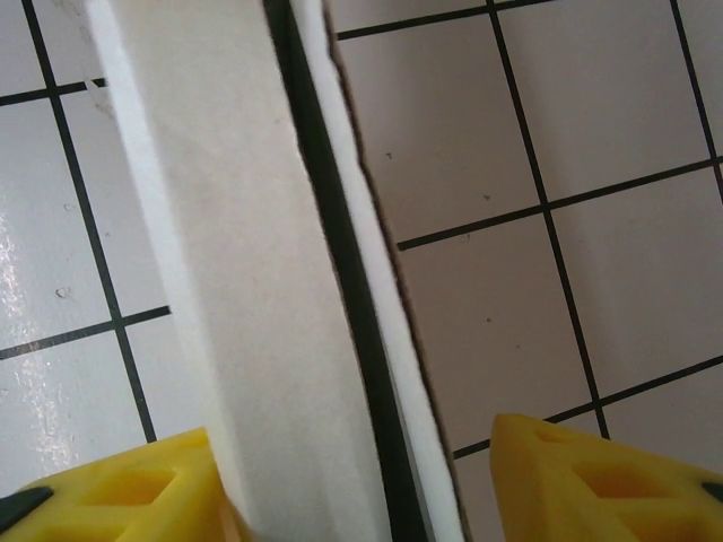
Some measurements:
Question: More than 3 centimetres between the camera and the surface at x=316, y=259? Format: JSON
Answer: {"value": true}

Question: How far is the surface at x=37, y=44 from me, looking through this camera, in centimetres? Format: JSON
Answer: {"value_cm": 18.3}

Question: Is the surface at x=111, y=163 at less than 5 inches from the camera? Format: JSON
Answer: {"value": false}

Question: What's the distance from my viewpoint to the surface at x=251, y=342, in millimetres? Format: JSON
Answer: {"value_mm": 61}

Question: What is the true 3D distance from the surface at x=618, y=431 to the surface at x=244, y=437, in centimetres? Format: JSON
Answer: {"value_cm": 22.1}

